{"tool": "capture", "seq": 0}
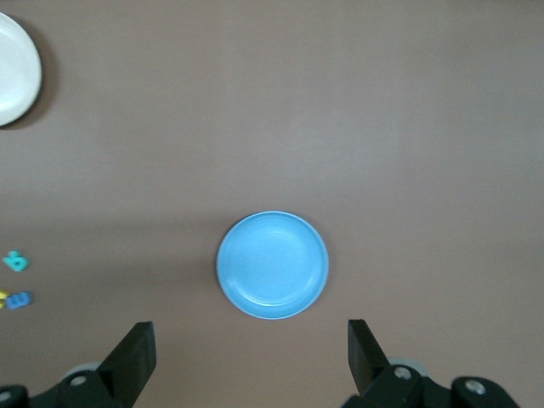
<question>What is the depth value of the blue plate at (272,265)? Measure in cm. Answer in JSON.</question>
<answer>{"value_cm": 60}</answer>
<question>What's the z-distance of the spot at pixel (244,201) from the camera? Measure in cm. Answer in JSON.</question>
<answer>{"value_cm": 60}</answer>
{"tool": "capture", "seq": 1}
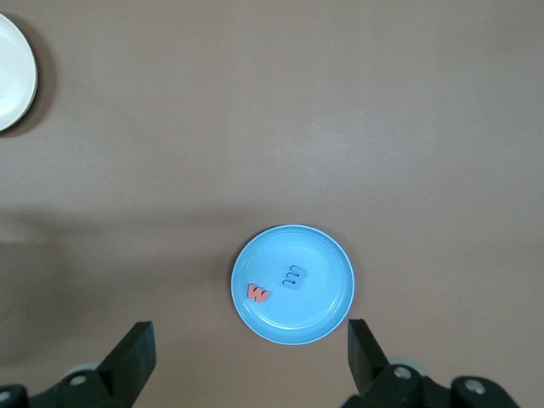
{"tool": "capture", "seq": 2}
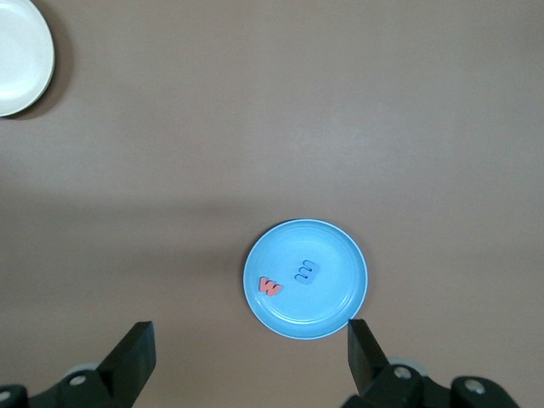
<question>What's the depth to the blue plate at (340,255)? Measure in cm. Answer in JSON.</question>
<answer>{"value_cm": 53}</answer>
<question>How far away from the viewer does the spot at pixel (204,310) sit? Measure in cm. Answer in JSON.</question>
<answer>{"value_cm": 55}</answer>
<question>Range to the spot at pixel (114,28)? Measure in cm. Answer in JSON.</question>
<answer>{"value_cm": 51}</answer>
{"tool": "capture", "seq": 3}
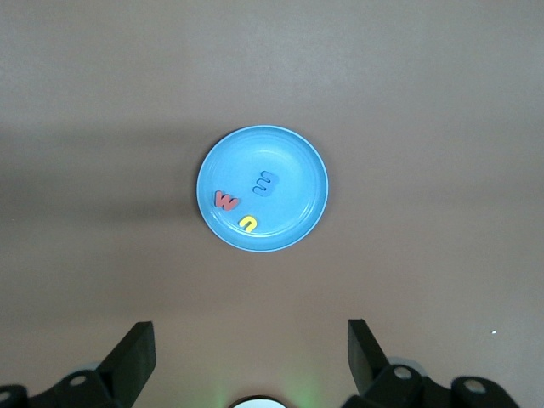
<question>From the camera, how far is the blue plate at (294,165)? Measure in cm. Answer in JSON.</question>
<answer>{"value_cm": 50}</answer>
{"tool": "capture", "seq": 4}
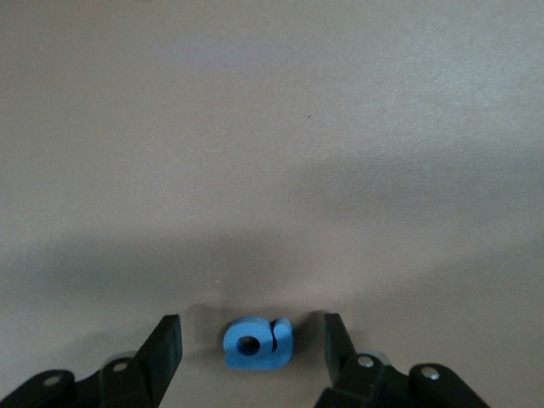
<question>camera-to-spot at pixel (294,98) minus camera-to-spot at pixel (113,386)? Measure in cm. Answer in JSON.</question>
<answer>{"value_cm": 6}</answer>
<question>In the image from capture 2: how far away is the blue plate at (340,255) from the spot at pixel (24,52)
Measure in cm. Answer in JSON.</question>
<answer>{"value_cm": 59}</answer>
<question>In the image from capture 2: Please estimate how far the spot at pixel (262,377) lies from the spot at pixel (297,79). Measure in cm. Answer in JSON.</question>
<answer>{"value_cm": 50}</answer>
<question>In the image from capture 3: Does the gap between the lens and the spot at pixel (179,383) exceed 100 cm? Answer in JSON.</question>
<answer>{"value": false}</answer>
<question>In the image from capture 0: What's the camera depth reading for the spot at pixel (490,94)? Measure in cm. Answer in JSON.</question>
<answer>{"value_cm": 59}</answer>
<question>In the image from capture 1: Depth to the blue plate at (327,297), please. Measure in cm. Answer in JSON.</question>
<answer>{"value_cm": 54}</answer>
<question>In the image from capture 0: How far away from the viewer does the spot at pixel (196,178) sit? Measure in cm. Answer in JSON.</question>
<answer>{"value_cm": 59}</answer>
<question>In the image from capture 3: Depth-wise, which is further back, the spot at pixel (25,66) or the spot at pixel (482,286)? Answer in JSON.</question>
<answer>{"value": "spot at pixel (482,286)"}</answer>
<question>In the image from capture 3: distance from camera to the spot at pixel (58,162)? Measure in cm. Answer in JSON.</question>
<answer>{"value_cm": 47}</answer>
